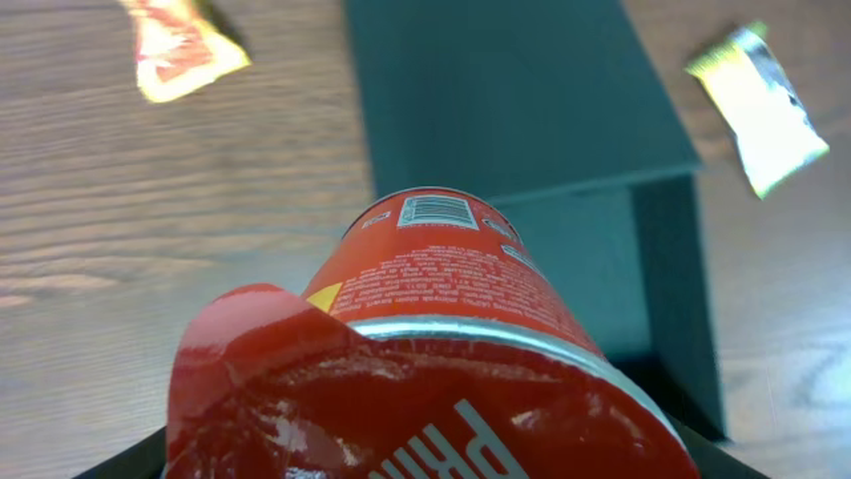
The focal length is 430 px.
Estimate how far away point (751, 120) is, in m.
0.318
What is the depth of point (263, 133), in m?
0.316
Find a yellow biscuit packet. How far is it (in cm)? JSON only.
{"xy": [188, 53], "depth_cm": 28.2}
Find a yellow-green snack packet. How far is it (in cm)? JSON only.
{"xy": [737, 68], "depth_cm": 31.0}
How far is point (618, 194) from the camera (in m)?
0.338
